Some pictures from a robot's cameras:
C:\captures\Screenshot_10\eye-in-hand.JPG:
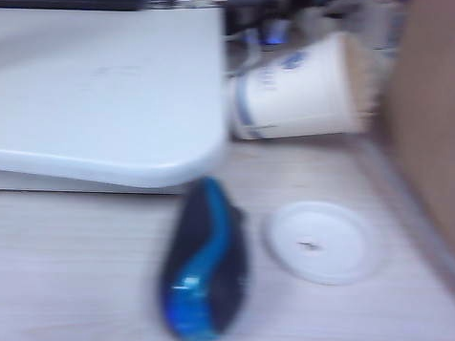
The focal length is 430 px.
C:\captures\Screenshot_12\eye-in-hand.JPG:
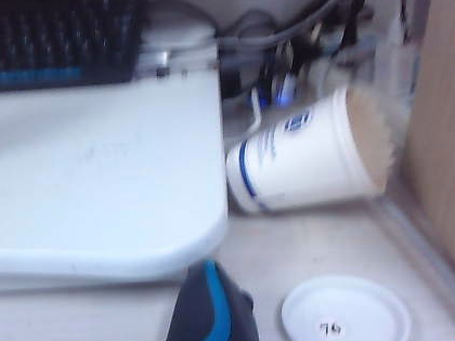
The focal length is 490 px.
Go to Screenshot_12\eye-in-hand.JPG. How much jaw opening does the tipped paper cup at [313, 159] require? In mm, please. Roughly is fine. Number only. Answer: 67
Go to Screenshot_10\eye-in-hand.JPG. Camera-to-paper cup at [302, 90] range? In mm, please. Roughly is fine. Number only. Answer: 308
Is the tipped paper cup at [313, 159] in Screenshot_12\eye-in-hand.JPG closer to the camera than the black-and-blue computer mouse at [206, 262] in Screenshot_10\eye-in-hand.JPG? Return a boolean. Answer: false
